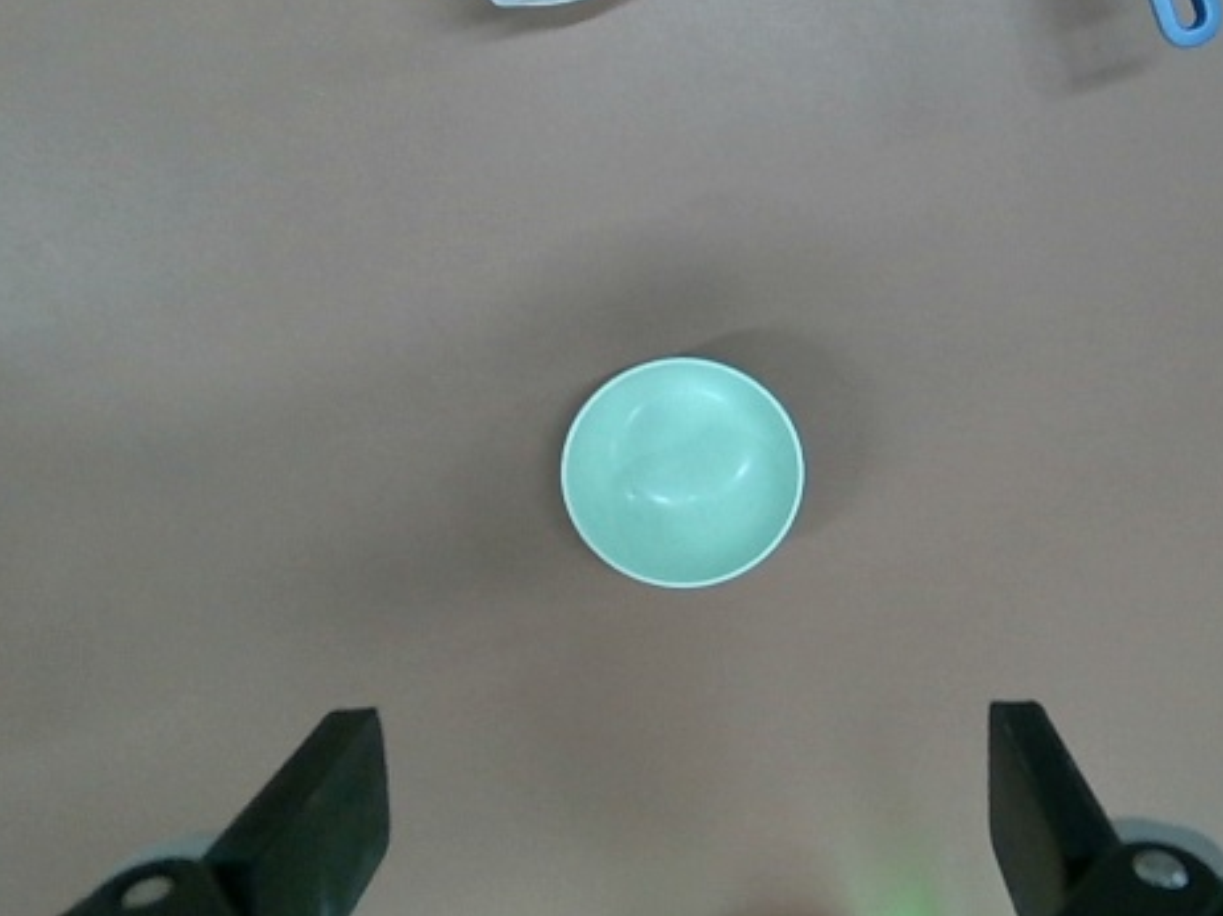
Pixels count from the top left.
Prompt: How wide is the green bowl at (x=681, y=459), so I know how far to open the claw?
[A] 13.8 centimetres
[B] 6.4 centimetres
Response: A

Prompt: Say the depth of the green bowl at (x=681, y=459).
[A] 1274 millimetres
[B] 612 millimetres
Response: B

